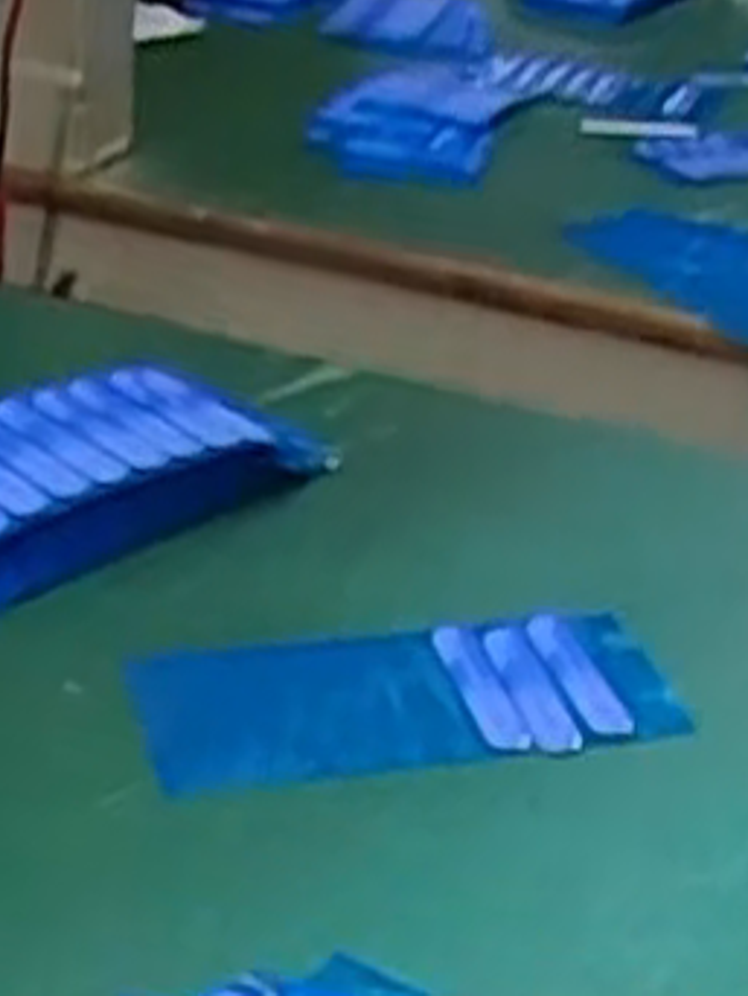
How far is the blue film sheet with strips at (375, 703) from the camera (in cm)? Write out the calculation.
Edge pixels: (139, 729), (661, 671)
True span: about 11.8 cm
Span in pixels = sqrt((661 - 139)^2 + (729 - 671)^2) = 525 px
Focal length: about 2120 px
Distance from the camera = focal length * true span / span in pixels = 2120 * 11.8 / 525 = 47.6 cm
